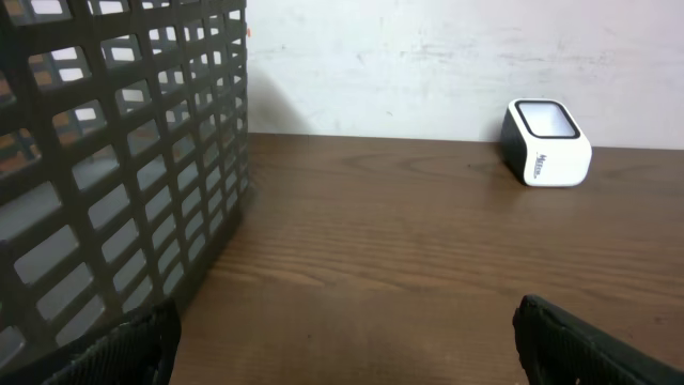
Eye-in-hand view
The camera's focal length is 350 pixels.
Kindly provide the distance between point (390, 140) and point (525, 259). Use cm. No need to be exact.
Approx. 32 centimetres.
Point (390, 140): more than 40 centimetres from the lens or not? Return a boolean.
True
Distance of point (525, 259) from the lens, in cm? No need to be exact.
Approx. 36 centimetres.
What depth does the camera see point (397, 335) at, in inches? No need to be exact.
Approx. 11 inches.
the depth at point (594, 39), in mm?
Approx. 500 millimetres.
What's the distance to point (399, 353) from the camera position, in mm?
Approx. 265 millimetres.
